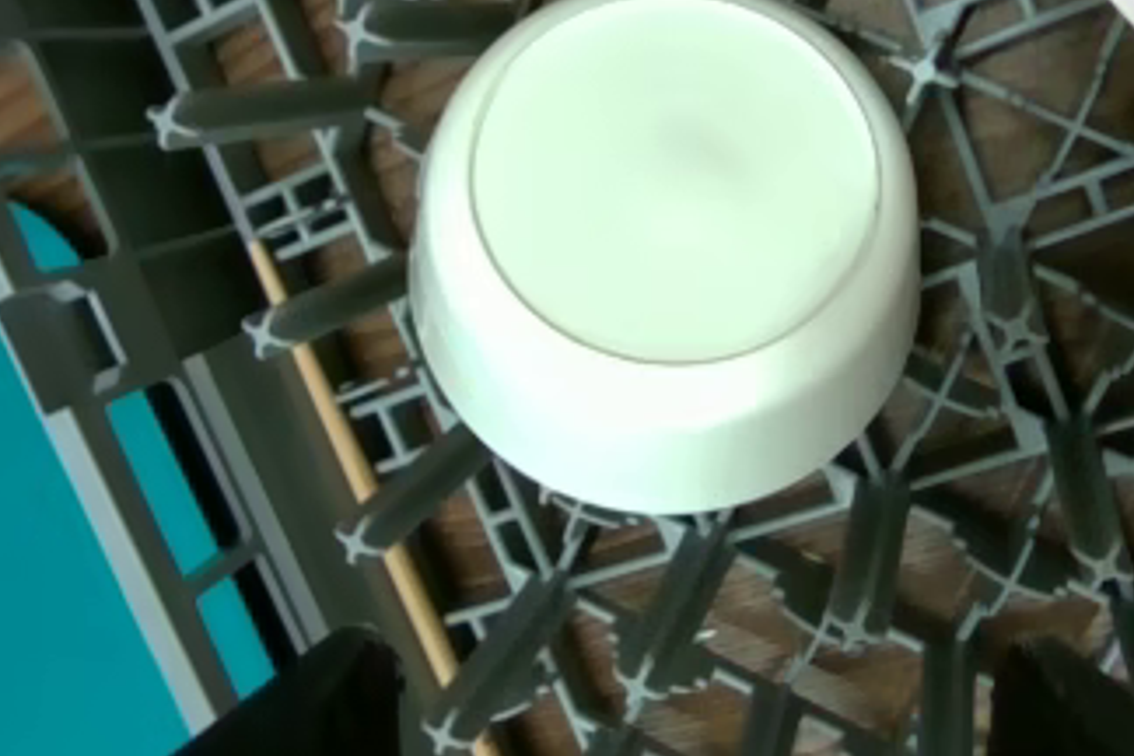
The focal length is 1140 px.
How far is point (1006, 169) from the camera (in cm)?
29.1
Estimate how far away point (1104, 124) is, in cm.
28.3
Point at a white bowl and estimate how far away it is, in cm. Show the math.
Location: (666, 243)
Edges: (414, 246), (915, 246)
Size in pixels = 915 - 414 = 501 px
Physical size ≈ 9.9 cm
Depth = focal length × physical size / size in pixels = 1140 × 9.9 / 501 = 22.5 cm
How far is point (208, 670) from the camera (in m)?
0.277
